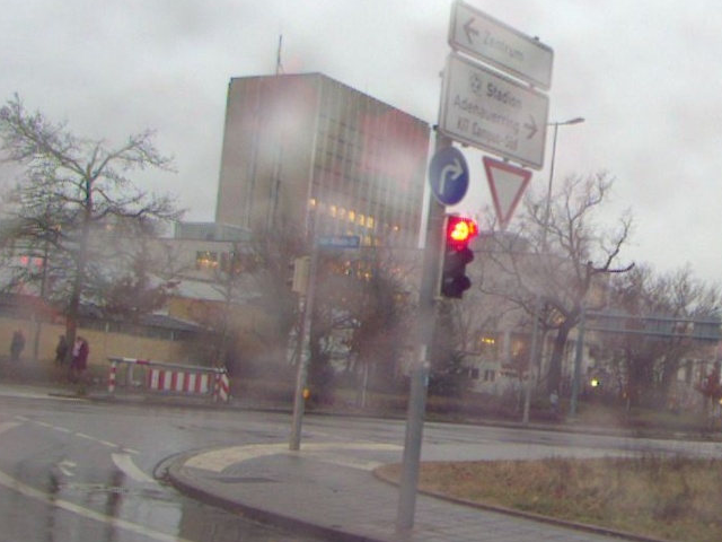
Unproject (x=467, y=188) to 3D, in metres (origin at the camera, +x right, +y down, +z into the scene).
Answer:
(1.15, -0.83, 11.84)

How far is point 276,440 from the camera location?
66.7 ft

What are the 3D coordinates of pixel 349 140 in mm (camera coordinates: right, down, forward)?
(-87, -1267, 11831)

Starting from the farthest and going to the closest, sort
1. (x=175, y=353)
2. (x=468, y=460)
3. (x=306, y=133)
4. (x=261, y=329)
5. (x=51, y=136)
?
(x=261, y=329)
(x=175, y=353)
(x=51, y=136)
(x=468, y=460)
(x=306, y=133)

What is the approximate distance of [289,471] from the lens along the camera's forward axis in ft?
53.3

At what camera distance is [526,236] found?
39.5 ft

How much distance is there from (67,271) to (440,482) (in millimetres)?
40348

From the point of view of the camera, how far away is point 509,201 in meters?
12.1

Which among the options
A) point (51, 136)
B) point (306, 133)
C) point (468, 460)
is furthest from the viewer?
point (51, 136)

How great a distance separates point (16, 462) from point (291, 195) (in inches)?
216

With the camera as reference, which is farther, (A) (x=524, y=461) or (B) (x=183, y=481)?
(A) (x=524, y=461)

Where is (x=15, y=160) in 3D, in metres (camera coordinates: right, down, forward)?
(-15.81, -4.73, 55.79)

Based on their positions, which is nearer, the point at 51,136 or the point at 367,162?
the point at 367,162

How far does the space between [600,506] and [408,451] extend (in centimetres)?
712

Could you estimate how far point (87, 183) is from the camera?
59.3 metres

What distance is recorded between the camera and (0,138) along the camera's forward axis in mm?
55400

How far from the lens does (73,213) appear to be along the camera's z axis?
5320cm

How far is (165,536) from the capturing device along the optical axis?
32.9 feet

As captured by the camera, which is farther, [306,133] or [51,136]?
[51,136]

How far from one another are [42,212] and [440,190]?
48.0 meters

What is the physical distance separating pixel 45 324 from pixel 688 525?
193 feet

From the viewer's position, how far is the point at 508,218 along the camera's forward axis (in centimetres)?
1204

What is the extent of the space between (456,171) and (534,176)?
43.7 inches
